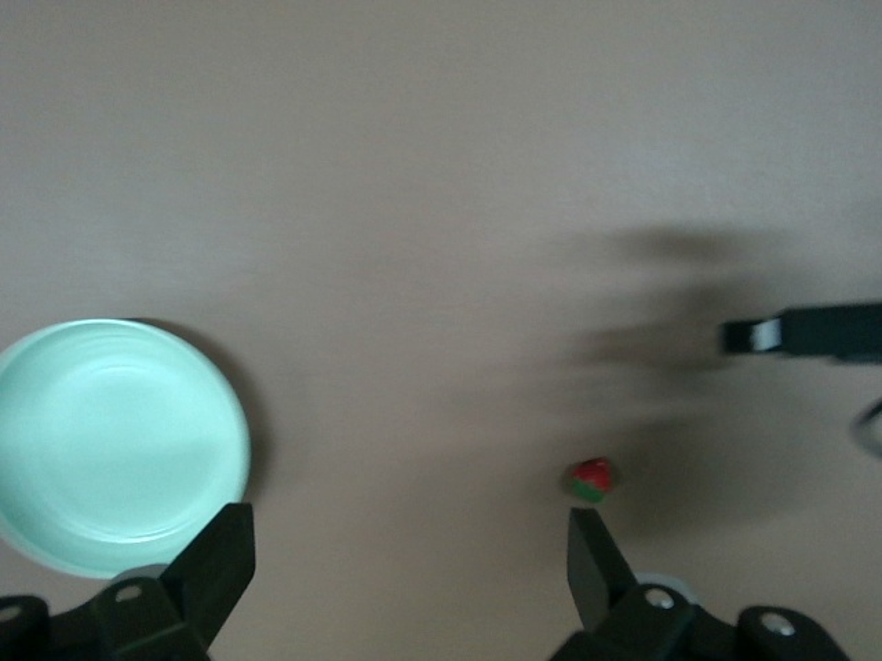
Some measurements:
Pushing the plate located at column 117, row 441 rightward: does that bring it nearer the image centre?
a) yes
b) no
a
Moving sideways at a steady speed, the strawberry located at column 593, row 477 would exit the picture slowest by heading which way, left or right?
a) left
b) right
a
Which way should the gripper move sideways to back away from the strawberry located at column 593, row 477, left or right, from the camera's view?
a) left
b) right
a
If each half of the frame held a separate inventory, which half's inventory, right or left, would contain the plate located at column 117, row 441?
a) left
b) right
a
